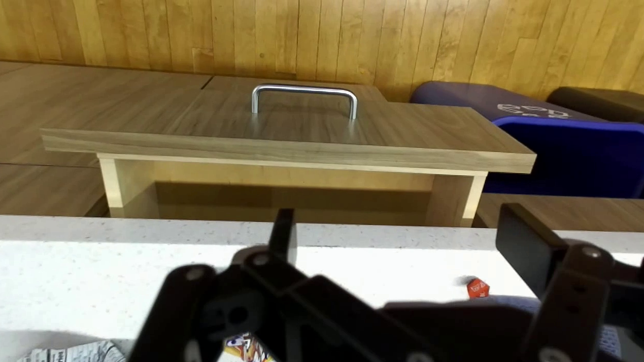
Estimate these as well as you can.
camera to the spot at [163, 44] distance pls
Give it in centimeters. ~101.3 cm
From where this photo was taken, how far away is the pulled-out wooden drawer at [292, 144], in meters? ~0.347 m
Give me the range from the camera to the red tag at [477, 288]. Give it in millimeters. ~343 mm
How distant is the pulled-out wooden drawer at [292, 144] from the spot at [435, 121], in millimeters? ~181 mm
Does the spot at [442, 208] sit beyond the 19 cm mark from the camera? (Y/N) Y
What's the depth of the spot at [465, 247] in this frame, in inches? ~13.0 in
